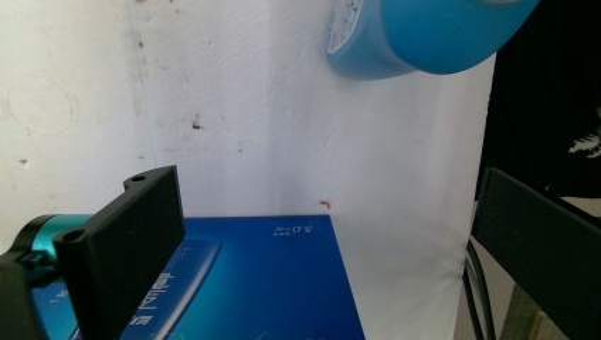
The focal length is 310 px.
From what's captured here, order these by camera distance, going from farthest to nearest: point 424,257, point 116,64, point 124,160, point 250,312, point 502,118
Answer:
point 502,118, point 424,257, point 124,160, point 116,64, point 250,312

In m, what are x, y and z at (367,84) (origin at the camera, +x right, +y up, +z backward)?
(0.057, 0.073, -0.261)

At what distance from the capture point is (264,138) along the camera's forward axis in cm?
26.9

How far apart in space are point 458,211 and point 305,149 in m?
0.164

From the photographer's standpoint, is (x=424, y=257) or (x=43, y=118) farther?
(x=424, y=257)

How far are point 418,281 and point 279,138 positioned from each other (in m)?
0.210

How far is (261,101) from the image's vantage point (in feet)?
0.854

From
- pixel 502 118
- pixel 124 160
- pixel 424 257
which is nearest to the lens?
pixel 124 160

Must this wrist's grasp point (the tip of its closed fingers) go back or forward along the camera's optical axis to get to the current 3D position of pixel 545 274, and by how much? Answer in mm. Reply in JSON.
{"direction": "back", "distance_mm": 39}

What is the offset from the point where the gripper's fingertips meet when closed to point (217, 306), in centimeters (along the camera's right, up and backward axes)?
(-5.7, -7.1, -6.3)

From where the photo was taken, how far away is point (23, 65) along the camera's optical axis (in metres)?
0.243

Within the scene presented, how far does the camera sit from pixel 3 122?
25.5cm

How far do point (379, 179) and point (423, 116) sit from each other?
68mm

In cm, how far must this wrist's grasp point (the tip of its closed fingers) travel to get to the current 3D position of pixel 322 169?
16.7

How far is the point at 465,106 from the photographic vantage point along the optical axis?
0.272 meters

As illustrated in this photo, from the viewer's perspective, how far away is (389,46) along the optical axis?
0.107 metres

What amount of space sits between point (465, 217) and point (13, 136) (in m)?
0.416

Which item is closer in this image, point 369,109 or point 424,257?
point 369,109

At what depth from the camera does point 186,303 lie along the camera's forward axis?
179 mm

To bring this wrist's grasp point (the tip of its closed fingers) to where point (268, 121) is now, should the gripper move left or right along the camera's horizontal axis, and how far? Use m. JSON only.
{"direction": "left", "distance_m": 0.037}

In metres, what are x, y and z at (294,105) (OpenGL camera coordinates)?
(-0.006, 0.055, -0.263)

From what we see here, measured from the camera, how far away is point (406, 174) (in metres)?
0.287

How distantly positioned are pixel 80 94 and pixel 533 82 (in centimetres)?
44.0

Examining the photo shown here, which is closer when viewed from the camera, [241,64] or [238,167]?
[241,64]

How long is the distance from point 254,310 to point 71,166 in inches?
8.49

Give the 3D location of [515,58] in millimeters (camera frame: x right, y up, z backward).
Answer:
(226, 118, -322)

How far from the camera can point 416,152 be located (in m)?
0.281
